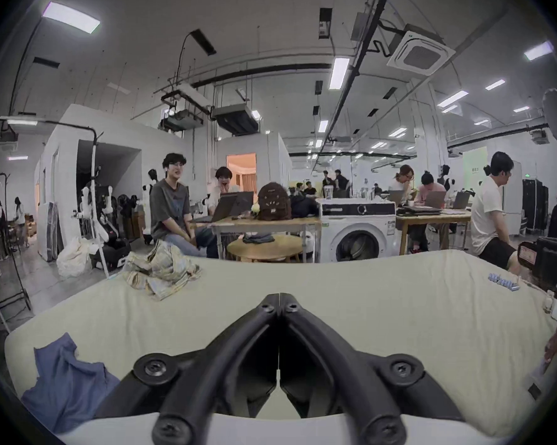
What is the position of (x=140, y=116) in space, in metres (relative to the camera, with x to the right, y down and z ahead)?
(-4.605, -3.524, 4.061)

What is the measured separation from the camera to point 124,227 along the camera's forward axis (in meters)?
3.33

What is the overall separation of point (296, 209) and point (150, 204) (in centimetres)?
127.5

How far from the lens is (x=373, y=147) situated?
7.06 m

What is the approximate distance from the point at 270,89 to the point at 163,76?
3.80m

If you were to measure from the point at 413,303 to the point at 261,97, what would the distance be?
748.9 cm

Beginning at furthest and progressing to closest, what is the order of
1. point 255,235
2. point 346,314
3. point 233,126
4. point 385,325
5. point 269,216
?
point 233,126, point 255,235, point 269,216, point 346,314, point 385,325

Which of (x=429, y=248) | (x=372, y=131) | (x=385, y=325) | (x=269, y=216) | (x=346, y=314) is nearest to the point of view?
(x=385, y=325)

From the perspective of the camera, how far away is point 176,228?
1409mm

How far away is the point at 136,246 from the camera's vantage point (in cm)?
313.5

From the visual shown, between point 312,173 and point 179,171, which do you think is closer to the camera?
point 179,171

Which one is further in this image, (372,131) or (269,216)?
(372,131)

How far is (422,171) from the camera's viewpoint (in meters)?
4.85

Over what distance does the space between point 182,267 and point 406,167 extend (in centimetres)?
254.1

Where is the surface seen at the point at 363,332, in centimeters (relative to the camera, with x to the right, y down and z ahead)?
(22.0, 28.6, 37.4)

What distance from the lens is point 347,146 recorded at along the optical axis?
24.006ft

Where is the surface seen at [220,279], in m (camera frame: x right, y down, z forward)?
(-0.248, 0.246, 0.715)

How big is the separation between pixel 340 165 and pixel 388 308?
7849 mm

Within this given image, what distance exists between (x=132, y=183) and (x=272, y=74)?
214.98 inches

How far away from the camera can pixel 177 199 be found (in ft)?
4.94

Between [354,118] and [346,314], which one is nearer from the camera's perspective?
[346,314]

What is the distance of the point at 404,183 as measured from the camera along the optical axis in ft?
6.20

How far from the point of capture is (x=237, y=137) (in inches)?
230.58
